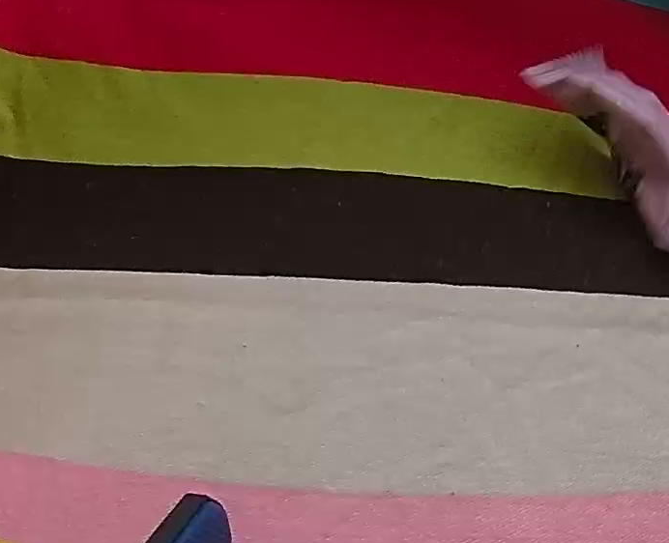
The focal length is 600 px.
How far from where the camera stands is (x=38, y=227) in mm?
182

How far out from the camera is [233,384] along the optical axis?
140 millimetres

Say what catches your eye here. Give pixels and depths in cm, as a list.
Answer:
- striped cloth (395,373): 13.9 cm

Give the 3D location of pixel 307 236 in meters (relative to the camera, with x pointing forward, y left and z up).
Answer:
(0.172, 0.008, 0.010)

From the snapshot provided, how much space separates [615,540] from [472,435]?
0.039 metres

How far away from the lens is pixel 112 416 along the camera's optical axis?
13.5 cm

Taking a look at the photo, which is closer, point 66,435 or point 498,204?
point 66,435

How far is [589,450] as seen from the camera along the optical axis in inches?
4.74

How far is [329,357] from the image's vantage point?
14.3 cm

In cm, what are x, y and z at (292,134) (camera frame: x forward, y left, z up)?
(19.7, 1.5, 4.5)

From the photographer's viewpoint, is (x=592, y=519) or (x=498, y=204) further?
(x=498, y=204)

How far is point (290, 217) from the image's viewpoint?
0.582 feet

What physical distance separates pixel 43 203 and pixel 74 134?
29 millimetres

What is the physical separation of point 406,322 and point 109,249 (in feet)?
0.306

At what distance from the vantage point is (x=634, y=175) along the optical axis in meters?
0.174

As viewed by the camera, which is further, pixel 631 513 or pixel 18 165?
pixel 18 165

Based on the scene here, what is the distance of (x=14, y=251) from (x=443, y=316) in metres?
0.139

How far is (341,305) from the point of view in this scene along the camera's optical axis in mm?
155
